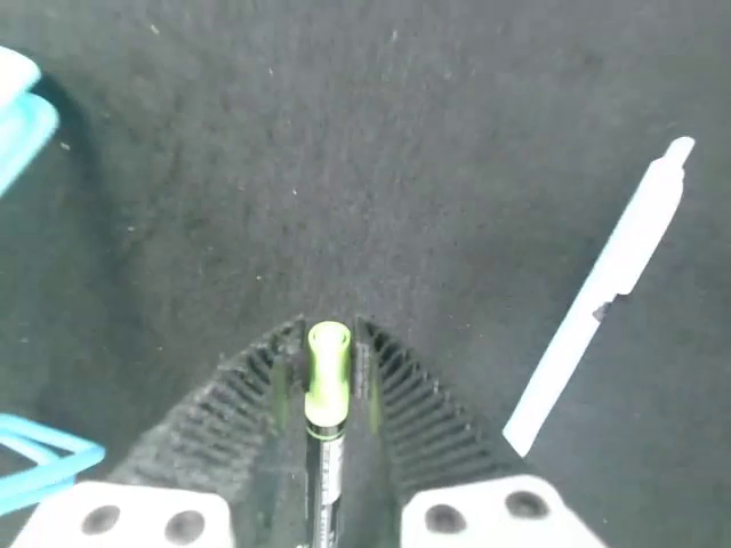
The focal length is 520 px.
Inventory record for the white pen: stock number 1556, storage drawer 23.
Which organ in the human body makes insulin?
The pancreas

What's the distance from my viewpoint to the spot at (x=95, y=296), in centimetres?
19.9 centimetres

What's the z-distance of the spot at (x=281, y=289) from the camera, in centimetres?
19.9 centimetres

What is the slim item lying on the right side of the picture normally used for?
Writing

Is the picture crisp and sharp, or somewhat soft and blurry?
Somewhat soft and blurry

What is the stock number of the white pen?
The white pen's stock number is 1556.

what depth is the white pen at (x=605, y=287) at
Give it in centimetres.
19.1 centimetres

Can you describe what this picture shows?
A gripper with dark ribbed fingers is around a marker with a lime-green end above a dark surface, with a white pen to the right and light-blue objects at the left edge.

